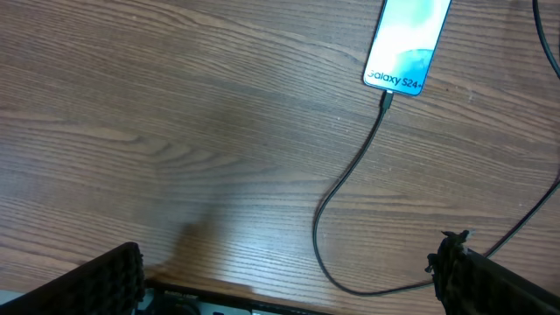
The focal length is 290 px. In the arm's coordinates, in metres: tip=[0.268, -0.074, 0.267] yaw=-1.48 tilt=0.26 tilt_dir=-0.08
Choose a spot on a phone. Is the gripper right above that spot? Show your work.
Phone: at (413, 17)
Spot straight below the gripper: (270, 142)
Offset right in the picture ~ 0.166 m
Offset up in the picture ~ 0.150 m
Picture right, in the arm's axes = (cos(yaw), sin(yaw)) = (cos(-1.48), sin(-1.48)) = (0.091, -0.996)
Picture up, in the arm's axes = (-sin(yaw), cos(yaw)) = (0.996, 0.091)
Move = offset right * picture right + offset up * picture up = 0.166 * (0.091, -0.996) + 0.150 * (0.996, 0.091) = (0.165, -0.152) m
Goal = tip + move = (0.268, -0.074) + (0.165, -0.152) = (0.433, -0.226) m
Length of the move = sqrt(0.165**2 + (-0.152)**2) = 0.224 m
Lined up (within 0.02 m)? 0.224 >= 0.02, so no
